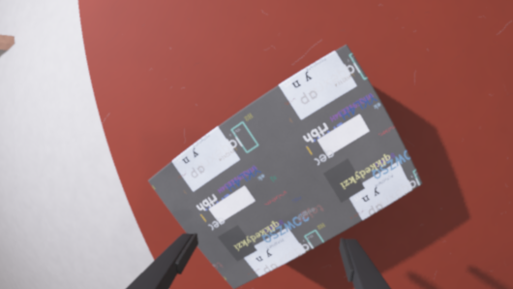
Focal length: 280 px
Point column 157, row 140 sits 19.0 cm from the gripper's fingertips.
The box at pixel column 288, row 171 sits 6.1 cm from the gripper's fingertips.
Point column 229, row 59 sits 18.0 cm from the gripper's fingertips.
